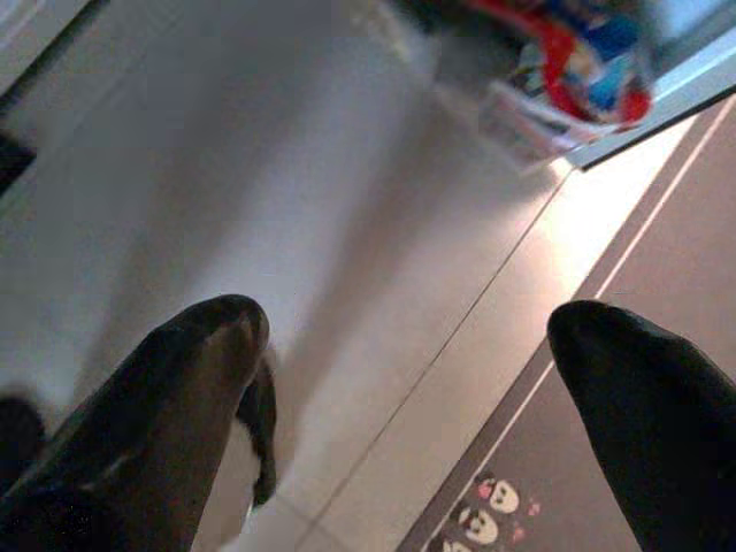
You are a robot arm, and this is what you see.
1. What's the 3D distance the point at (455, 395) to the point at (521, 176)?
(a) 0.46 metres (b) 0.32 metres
b
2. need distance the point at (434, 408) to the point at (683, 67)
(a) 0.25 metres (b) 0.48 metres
b
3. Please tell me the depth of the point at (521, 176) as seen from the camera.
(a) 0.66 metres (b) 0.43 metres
a
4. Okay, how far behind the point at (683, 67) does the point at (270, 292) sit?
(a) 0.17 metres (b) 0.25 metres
b
